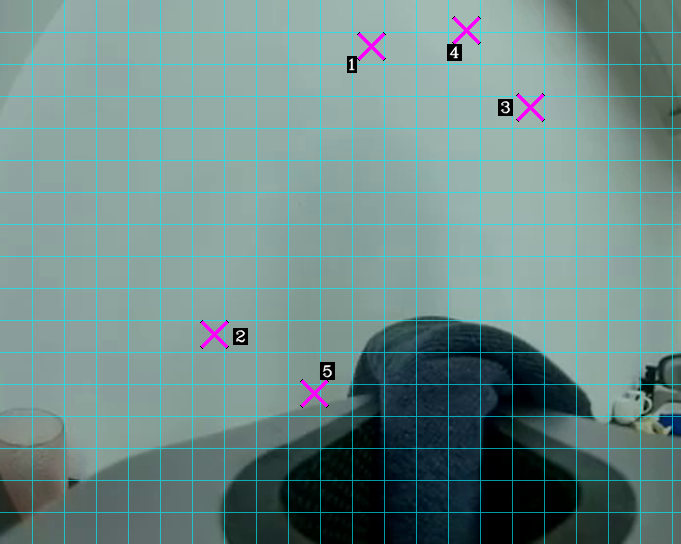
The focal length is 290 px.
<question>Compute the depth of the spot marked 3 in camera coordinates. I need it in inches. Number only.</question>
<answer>22.9</answer>
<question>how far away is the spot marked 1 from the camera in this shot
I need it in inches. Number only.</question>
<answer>16.8</answer>
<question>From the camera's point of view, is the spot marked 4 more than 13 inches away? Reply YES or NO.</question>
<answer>YES</answer>
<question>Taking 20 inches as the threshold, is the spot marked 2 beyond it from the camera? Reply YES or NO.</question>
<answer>NO</answer>
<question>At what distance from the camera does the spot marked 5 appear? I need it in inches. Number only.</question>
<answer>15.5</answer>
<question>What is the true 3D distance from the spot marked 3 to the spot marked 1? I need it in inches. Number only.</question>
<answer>18.3</answer>
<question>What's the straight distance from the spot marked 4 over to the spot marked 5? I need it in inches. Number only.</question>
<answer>31.0</answer>
